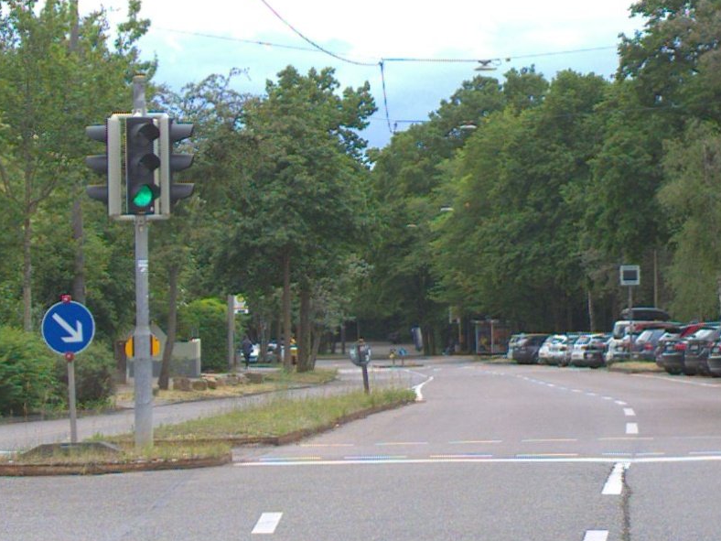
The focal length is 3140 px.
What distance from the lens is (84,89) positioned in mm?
47878

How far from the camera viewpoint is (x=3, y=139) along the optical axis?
161ft

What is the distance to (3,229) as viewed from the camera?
162ft

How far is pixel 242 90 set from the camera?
66.1 m
